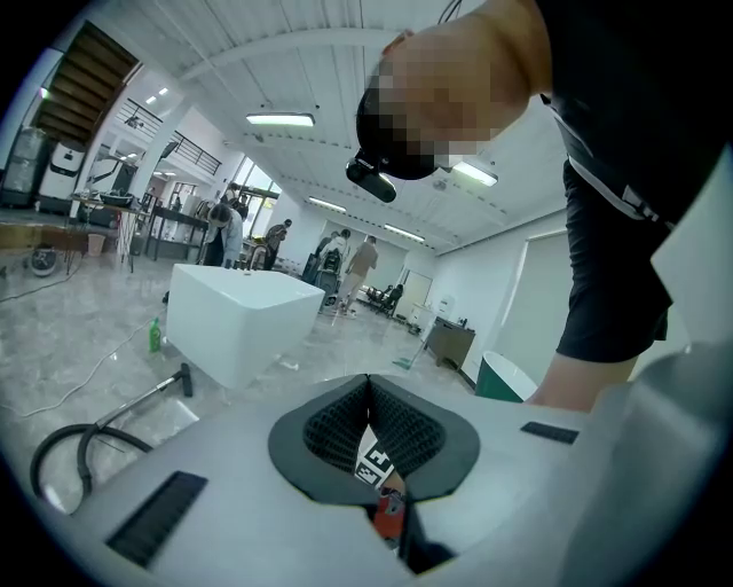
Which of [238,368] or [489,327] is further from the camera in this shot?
[489,327]

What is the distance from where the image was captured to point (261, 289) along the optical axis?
47.53 inches

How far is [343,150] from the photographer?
244.4 cm

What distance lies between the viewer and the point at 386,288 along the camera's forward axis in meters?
5.156

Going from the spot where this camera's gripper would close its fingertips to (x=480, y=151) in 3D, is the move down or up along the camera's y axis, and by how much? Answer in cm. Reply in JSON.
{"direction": "up", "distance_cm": 174.3}

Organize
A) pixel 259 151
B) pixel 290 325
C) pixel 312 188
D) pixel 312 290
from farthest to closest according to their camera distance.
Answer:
pixel 312 188
pixel 259 151
pixel 312 290
pixel 290 325

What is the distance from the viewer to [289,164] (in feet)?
11.156

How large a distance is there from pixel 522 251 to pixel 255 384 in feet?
12.318

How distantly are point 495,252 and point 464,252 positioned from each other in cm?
115.4

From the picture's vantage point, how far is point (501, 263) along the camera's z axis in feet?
8.716

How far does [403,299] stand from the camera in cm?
500.1

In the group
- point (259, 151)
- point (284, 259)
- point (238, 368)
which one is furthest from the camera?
point (284, 259)

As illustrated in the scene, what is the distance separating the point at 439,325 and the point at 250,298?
316.4 centimetres

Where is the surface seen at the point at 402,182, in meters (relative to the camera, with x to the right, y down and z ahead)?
(0.696, -2.075, 2.949)

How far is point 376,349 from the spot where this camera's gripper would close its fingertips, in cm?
258.4

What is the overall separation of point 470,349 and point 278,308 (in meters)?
3.058

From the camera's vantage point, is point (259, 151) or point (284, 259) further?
point (284, 259)

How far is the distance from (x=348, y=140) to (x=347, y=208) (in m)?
2.277

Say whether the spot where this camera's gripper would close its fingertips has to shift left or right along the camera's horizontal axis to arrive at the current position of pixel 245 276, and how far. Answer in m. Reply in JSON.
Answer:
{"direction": "left", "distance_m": 1.051}

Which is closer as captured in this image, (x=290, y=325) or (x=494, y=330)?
(x=290, y=325)

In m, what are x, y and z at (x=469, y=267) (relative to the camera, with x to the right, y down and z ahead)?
(2.369, -0.552, 3.628)

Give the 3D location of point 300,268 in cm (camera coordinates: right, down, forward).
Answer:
(-207.3, -72.4, 527.1)

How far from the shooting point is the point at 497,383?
1.201 metres

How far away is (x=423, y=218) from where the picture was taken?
407.2cm

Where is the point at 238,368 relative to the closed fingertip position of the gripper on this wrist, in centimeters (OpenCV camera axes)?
(-75.7, 40.1, 72.8)

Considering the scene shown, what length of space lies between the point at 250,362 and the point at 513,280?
3.470 meters

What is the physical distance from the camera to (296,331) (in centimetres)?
159.8
